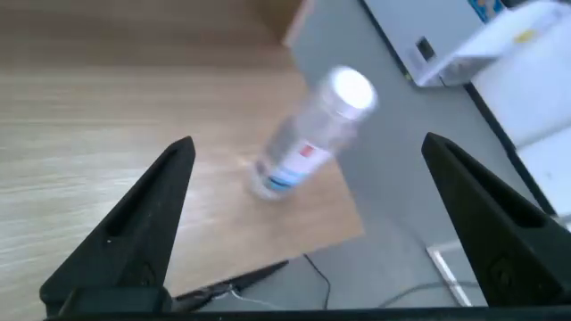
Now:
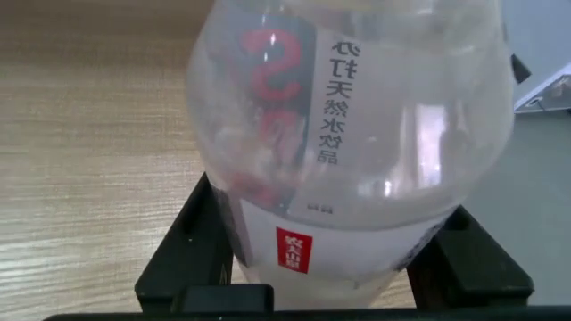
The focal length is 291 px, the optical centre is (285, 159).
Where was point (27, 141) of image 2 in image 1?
[115, 110]
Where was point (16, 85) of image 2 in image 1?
[97, 77]
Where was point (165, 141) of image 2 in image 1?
[187, 108]
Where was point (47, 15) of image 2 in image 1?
[96, 29]
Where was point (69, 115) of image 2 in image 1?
[131, 95]
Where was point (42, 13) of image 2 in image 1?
[92, 27]
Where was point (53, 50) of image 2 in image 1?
[109, 53]
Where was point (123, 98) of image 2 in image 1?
[158, 84]
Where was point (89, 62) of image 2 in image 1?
[132, 61]
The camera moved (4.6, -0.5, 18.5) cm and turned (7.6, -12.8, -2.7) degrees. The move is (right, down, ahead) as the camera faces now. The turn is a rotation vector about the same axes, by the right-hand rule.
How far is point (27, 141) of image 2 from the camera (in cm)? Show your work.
In image 1: (115, 110)
Lens distortion: small
Without the rotation = (115, 110) rotated by (-7.6, 12.8, 2.7) degrees = (196, 146)
Parallax in x = 196 - 27 = 169 px
Pixels from centre = 196 - 285 = -89 px
Depth = (focal length * move right - pixels from centre * move ahead) / parallax = (291 * 4.6 - (-89) * 18.5) / 169 = (1338.6 - (-1646.5)) / 169 = 2985.1 / 169 = 17.7 cm
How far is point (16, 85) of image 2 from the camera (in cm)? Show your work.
In image 1: (97, 77)
Lens distortion: small
Without the rotation = (97, 77) rotated by (-7.6, 12.8, 2.7) degrees = (185, 118)
Parallax in x = 185 - 16 = 169 px
Pixels from centre = 185 - 285 = -100 px
Depth = (focal length * move right - pixels from centre * move ahead) / parallax = (291 * 4.6 - (-100) * 18.5) / 169 = (1338.6 - (-1850)) / 169 = 3188.6 / 169 = 18.9 cm
